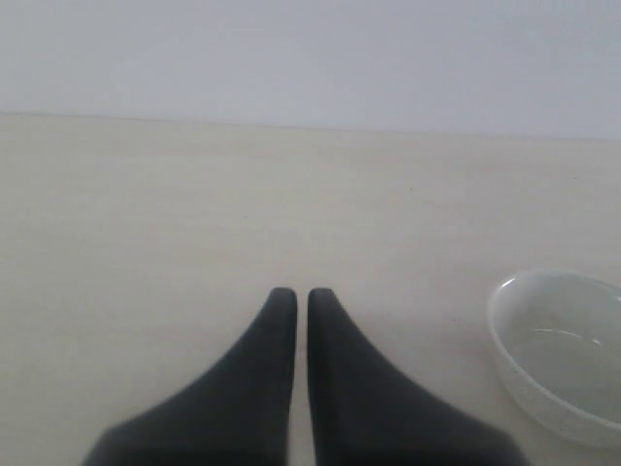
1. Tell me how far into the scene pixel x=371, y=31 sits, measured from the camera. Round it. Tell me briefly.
The camera is separated from pixel x=371, y=31 by 59 cm.
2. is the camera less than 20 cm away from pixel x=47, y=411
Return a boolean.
false
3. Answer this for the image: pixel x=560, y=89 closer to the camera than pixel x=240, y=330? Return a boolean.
false
